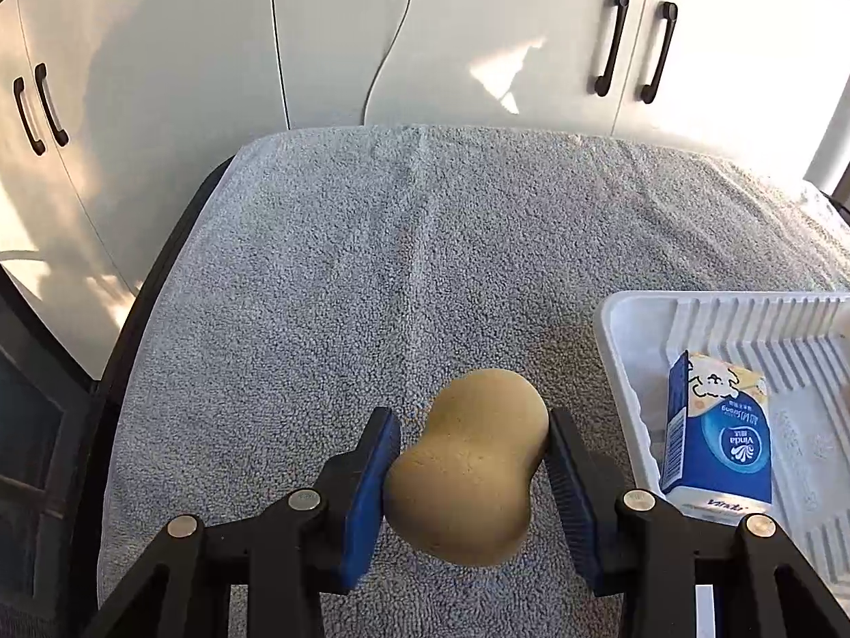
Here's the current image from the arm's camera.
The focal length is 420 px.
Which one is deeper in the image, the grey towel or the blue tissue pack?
grey towel
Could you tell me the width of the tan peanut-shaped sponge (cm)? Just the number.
3.2
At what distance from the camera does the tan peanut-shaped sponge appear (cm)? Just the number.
8.9
